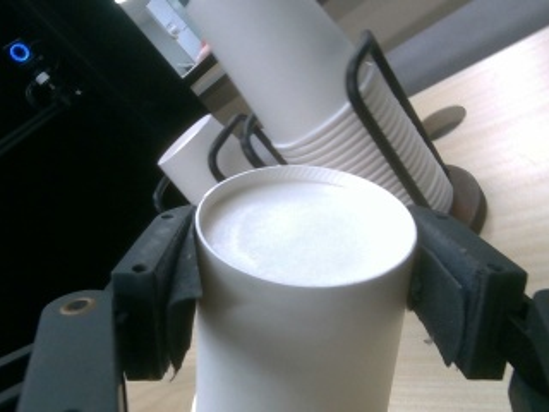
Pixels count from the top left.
<question>I want to know how far pixel (93, 139) is from the camera. (in m) Return JSON.</question>
<answer>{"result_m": 1.44}</answer>
<question>Which one's further back, pixel (2, 112) or the cup at pixel (307, 290)? Return JSON.</question>
<answer>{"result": "pixel (2, 112)"}</answer>
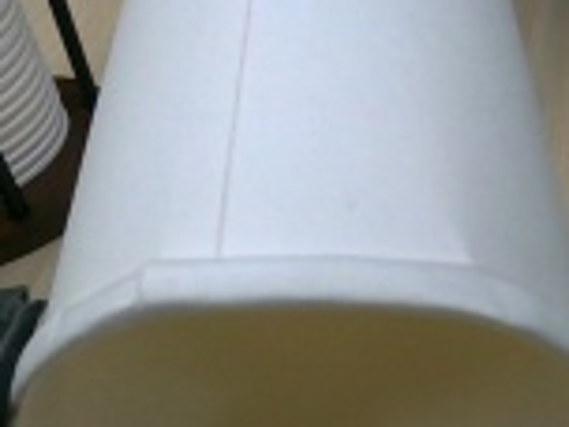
<question>I want to know how far the cup at pixel (331, 151) is from the camera. (in m) Return JSON.</question>
<answer>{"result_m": 0.07}</answer>
<question>Which one's further back, pixel (39, 117) or pixel (484, 1)? Return JSON.</question>
<answer>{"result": "pixel (39, 117)"}</answer>
